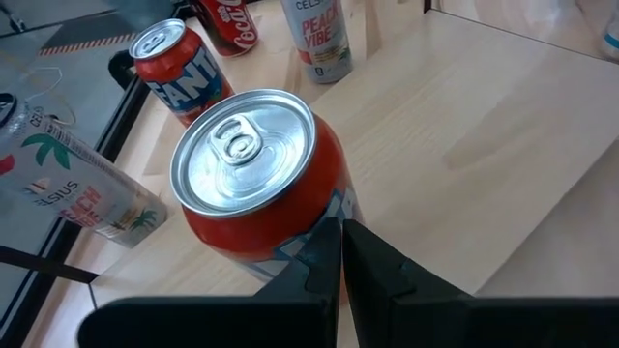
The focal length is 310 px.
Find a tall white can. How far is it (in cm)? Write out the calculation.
Position in the image: (319, 39)
Edges: (295, 44), (346, 33)
Apparent span = √((346 - 295)² + (44 - 33)²) = 52 px
Physical span ≈ 5.5 cm
Depth = focal length · physical span / apparent span = 310 · 5.5 / 52 = 32.8 cm
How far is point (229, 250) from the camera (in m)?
0.105
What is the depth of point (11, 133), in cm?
19.4
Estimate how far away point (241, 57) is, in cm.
44.0
